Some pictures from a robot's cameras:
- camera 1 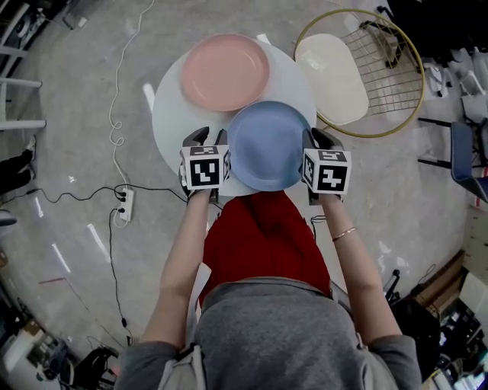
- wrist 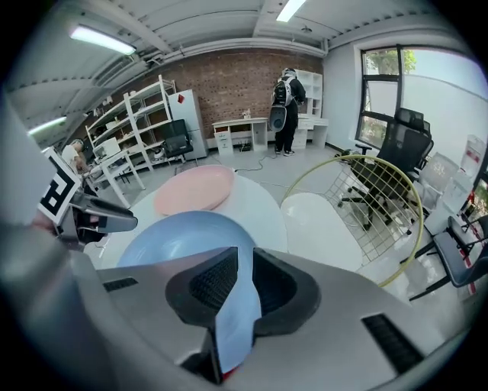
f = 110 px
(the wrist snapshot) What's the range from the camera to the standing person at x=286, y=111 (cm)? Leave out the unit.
162

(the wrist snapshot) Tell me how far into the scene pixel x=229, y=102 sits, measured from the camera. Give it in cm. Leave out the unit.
226

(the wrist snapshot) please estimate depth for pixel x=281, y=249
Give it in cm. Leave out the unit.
17

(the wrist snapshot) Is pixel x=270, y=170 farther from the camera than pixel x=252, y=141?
nope

